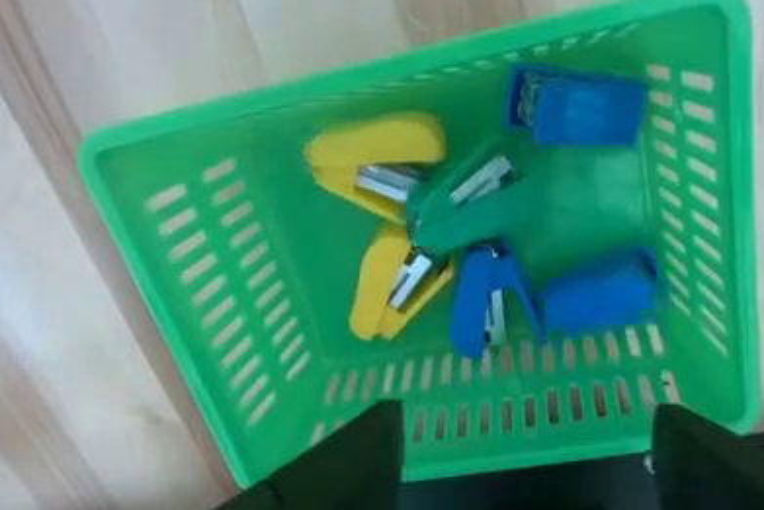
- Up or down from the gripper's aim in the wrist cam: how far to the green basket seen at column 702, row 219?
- 0.02 m up
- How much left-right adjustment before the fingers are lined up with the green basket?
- 0.05 m right
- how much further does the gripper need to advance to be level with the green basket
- 0.06 m
